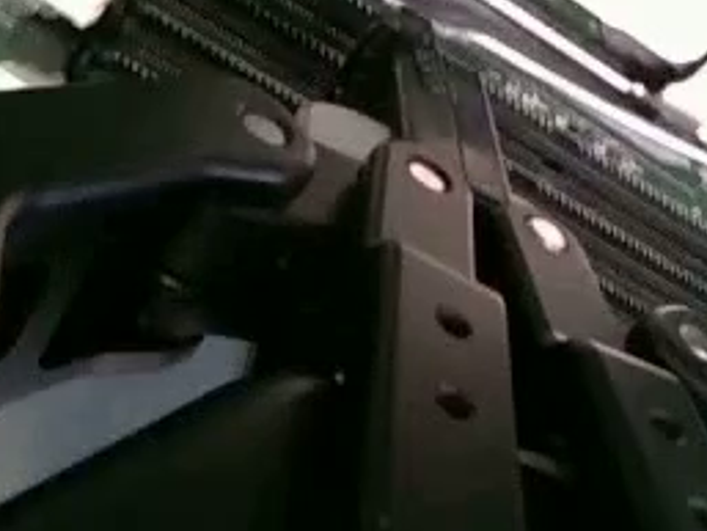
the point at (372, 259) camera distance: 10.1 centimetres
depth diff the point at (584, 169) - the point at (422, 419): 9.6 centimetres
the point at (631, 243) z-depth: 19.0 centimetres
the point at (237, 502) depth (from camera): 7.8 centimetres
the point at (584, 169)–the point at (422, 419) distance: 10.5 centimetres
